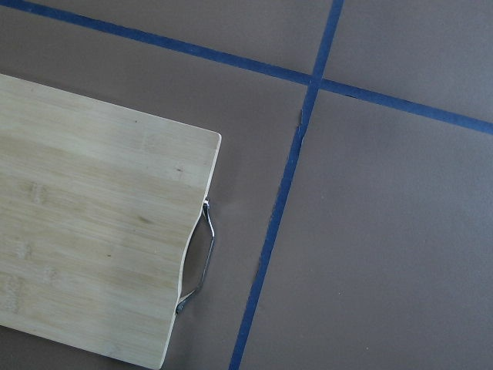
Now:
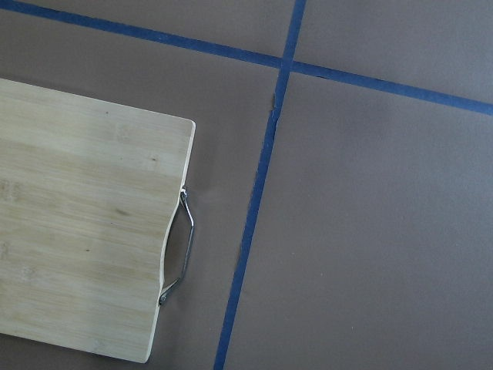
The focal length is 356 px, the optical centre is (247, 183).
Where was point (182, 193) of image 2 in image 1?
[204, 204]
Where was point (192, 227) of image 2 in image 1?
[213, 238]
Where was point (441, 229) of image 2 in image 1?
[463, 255]
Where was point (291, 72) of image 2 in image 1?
[320, 90]
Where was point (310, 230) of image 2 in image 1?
[330, 249]
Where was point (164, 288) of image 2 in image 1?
[182, 297]
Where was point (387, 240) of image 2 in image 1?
[408, 263]
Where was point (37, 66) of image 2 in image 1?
[70, 72]
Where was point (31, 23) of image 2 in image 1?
[67, 30]
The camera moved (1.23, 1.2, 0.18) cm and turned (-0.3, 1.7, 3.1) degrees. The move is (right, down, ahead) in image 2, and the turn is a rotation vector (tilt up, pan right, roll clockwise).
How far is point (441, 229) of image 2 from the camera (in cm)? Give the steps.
Same point in image 1: (463, 255)
Lens distortion: small
With the camera's turn undone = (463, 255) rotated by (0.3, -1.7, -3.1) degrees = (452, 241)
Parallax in y = 241 - 229 = 12 px
Pixels from centre = 241 - 183 = 58 px
Depth = (focal length × move down - pixels from centre × move ahead) / parallax = (356 × 1.2 - 58 × 0.18) / 12 = (427.2 - 10.44) / 12 = 416.76 / 12 = 34.7 cm
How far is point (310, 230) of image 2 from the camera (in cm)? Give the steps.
Same point in image 1: (330, 249)
Lens distortion: small
With the camera's turn undone = (330, 249) rotated by (0.3, -1.7, -3.1) degrees = (322, 242)
Parallax in x = 322 - 310 = 12 px
Pixels from centre = 322 - 247 = 75 px
Depth = (focal length × move right - pixels from centre × move ahead) / parallax = (356 × 1.23 - 75 × 0.18) / 12 = (437.88 - 13.5) / 12 = 424.38 / 12 = 35.4 cm
